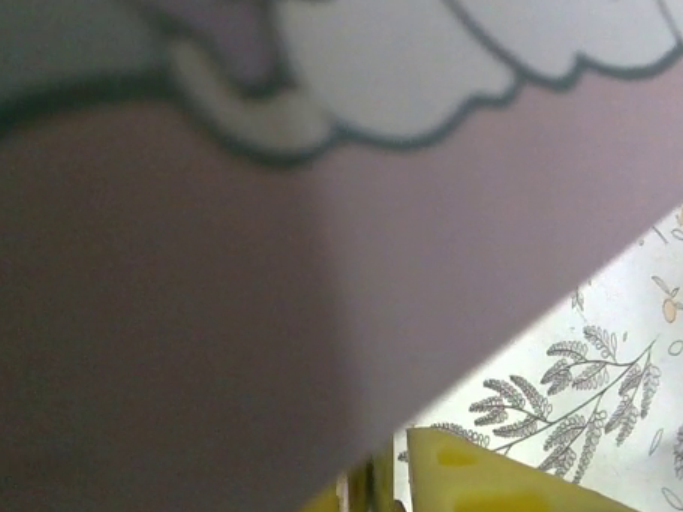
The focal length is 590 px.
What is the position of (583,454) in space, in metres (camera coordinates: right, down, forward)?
(0.063, 0.052, 0.150)

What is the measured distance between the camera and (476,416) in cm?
12.9

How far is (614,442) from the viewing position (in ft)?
0.52

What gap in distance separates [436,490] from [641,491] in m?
0.12

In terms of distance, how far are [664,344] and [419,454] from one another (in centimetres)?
13.9

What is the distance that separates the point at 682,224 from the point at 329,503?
0.623ft

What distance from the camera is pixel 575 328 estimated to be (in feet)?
0.51

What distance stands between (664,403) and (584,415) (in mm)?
44

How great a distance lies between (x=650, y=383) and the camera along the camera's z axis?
0.573 feet

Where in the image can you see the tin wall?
(332, 260)

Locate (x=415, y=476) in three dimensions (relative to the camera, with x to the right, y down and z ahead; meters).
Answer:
(0.009, 0.028, 0.074)

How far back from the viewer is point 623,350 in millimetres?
169

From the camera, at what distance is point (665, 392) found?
179 mm

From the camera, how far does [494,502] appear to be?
0.234 ft

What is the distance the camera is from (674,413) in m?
0.18
